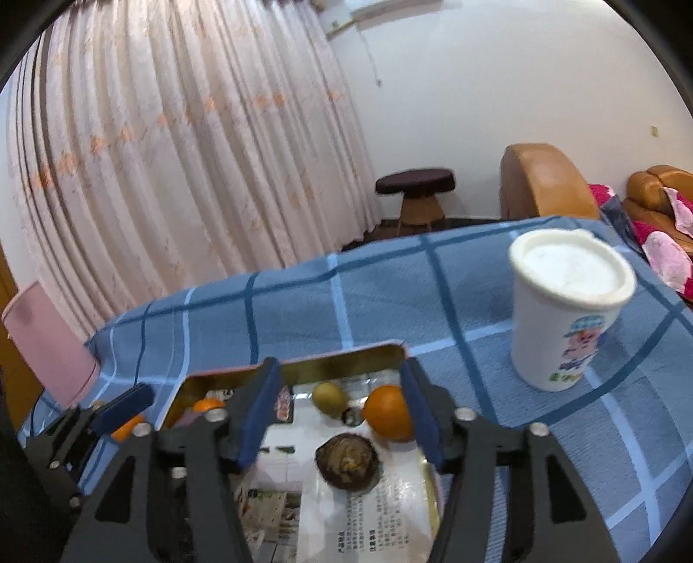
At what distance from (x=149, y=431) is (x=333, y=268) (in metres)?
0.244

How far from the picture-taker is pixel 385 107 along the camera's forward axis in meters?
1.886

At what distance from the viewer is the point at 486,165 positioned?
179.5 cm

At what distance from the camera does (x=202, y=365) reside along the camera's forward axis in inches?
11.18

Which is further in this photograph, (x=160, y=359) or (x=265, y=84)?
(x=265, y=84)

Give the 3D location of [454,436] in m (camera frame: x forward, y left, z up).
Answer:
(0.069, -0.037, -0.044)

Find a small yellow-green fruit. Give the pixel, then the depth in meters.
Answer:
(330, 397), 0.180 meters

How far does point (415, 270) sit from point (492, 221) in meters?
2.296

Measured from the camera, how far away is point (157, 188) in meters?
0.926

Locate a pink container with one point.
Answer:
[48, 347]

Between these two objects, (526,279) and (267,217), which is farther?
(267,217)

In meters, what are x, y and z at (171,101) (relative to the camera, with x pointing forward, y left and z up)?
(0.821, 0.804, 0.940)

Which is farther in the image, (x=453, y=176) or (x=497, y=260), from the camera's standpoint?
(x=453, y=176)

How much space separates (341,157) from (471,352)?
82.12 inches

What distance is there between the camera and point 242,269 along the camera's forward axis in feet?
4.495

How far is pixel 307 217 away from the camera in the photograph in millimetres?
1704

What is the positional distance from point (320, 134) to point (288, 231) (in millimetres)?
855

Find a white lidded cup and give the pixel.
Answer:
(568, 312)

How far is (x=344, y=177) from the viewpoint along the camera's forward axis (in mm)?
1998

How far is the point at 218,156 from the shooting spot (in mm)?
1093
